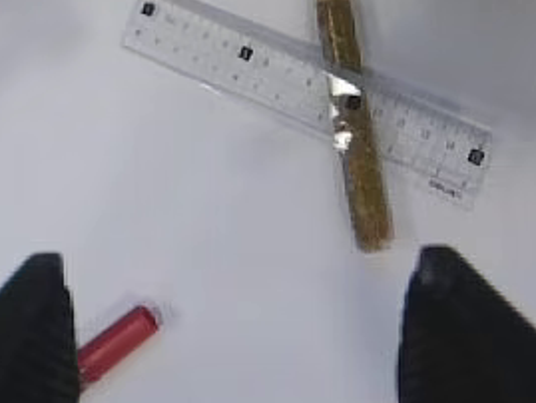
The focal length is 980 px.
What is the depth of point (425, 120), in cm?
36.5
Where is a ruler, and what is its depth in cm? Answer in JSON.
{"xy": [240, 58], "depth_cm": 39.7}
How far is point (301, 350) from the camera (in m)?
0.369
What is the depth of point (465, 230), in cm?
36.4
